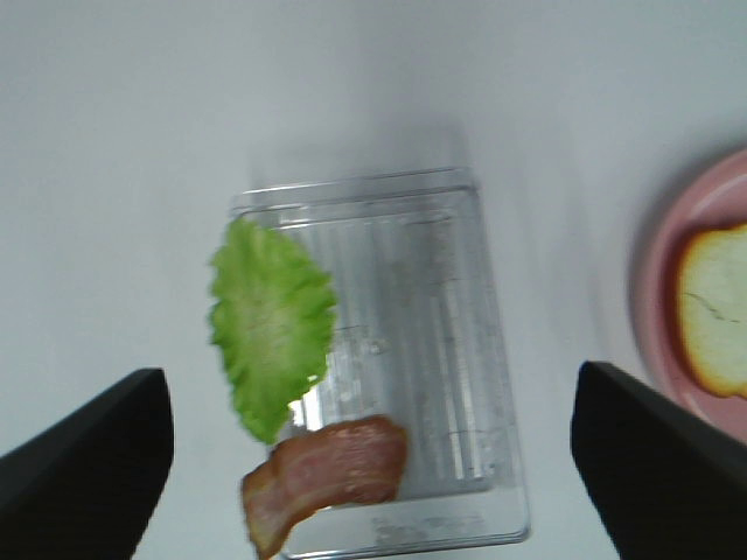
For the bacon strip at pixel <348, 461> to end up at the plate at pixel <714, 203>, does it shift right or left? right
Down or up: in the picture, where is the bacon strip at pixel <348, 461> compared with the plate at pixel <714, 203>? down
